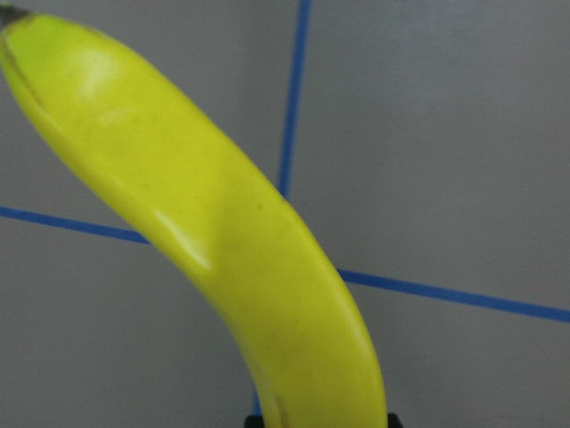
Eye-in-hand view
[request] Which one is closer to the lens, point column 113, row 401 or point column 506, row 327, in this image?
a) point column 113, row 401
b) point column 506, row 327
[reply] b
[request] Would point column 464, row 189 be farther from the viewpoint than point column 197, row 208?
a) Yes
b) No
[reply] a
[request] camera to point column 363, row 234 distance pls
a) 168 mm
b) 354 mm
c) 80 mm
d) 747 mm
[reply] b
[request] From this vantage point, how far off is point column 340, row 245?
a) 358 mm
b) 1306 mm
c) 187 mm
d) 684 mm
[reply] a
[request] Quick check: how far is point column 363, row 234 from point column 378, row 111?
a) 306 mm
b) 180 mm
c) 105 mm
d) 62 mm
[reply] c
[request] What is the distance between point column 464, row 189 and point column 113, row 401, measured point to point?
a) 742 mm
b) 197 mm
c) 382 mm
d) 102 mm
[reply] c
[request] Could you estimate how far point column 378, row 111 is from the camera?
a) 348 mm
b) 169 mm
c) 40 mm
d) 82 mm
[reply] a
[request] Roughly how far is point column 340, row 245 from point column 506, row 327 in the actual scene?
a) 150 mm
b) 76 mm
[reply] a
